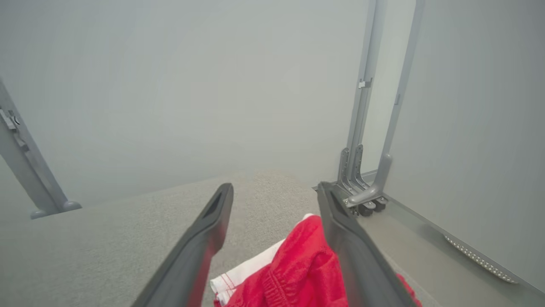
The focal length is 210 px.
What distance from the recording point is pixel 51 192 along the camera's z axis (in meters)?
0.548

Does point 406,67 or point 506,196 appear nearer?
point 506,196

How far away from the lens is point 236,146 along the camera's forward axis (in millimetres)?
689

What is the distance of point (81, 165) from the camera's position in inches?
21.66

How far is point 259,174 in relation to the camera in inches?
17.61

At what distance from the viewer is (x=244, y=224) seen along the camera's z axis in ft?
0.995

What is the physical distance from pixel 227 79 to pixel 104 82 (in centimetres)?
29.8

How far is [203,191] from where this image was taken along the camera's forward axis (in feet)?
1.270

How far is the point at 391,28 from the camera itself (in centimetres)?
64.5

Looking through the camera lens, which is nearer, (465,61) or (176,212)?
(176,212)

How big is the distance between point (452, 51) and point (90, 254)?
2.728 feet

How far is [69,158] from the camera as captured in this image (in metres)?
0.532

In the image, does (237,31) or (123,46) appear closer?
(123,46)

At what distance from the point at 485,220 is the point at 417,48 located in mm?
500

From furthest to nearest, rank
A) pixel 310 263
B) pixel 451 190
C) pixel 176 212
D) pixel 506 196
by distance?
1. pixel 451 190
2. pixel 506 196
3. pixel 176 212
4. pixel 310 263

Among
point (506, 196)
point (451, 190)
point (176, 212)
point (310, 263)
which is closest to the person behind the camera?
point (310, 263)

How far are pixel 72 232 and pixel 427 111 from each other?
0.837 m

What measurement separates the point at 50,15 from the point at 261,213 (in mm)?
598

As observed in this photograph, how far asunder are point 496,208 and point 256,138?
0.671 metres

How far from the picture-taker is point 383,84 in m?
0.724

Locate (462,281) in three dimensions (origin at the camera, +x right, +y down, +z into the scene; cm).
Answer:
(53.0, 30.8, 55.5)

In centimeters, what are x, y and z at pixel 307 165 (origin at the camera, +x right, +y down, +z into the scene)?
(14.3, -1.9, 83.1)

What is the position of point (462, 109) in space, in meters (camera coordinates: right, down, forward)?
(0.486, -0.155, 0.515)
